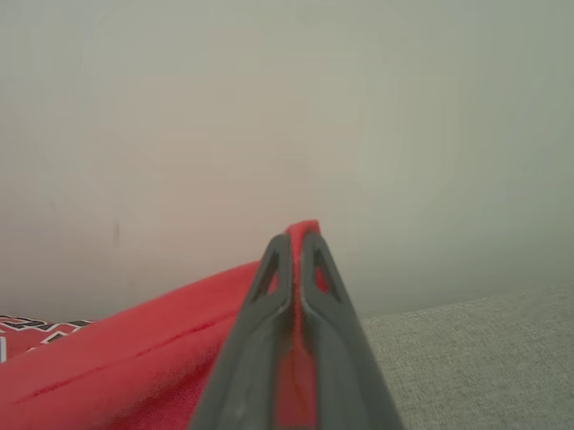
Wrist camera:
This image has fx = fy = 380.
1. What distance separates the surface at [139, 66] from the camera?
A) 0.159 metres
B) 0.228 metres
B
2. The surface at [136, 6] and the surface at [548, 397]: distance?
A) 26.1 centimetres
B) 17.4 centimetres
A
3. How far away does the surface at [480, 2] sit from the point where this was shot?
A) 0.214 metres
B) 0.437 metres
A
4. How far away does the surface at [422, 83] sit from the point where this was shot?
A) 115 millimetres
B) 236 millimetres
B
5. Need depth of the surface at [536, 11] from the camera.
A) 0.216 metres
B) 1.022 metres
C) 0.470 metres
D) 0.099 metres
A
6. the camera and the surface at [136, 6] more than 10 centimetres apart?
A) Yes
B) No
A
